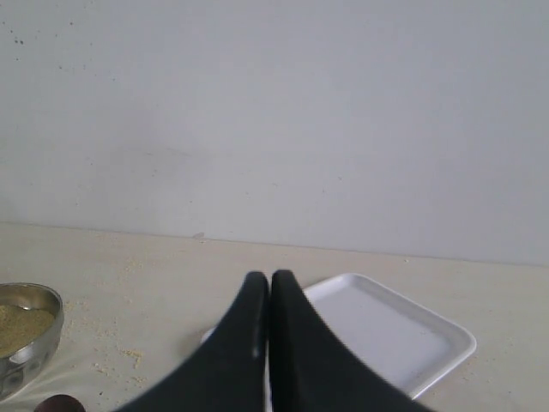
TCP advance needed to reach the steel bowl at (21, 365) - 19.1 centimetres
claw alignment to the steel bowl - 21.3 centimetres left; 19.9 centimetres down
